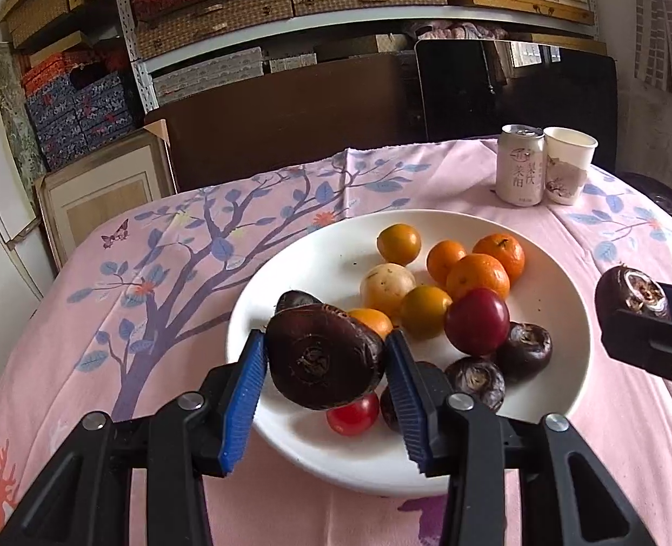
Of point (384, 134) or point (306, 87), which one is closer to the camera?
point (306, 87)

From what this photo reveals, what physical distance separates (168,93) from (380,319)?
3.749 feet

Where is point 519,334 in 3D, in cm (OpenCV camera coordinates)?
(11.8, 4.1, 18.9)

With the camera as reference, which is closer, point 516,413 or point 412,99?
point 516,413

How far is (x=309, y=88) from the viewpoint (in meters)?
0.948

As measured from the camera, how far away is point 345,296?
0.276 metres

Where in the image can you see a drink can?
[520, 172]

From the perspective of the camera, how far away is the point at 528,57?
85.9 cm

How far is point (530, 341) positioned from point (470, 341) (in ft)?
0.148

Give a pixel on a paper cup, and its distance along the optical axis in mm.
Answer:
(567, 166), 307 mm

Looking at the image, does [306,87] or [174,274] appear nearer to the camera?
[174,274]

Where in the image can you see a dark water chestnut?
(321, 361)

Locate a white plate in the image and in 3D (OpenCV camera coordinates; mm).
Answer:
(562, 312), at (165, 31, 200)

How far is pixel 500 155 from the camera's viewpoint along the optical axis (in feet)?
1.125

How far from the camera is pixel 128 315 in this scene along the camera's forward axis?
30.1 cm

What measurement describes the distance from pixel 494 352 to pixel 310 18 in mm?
1083

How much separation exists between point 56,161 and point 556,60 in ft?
6.783

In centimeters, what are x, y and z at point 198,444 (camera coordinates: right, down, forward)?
(-3.2, 4.1, 6.6)

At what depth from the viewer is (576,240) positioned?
287 millimetres

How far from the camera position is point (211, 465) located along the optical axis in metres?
0.063

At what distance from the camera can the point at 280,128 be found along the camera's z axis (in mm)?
999
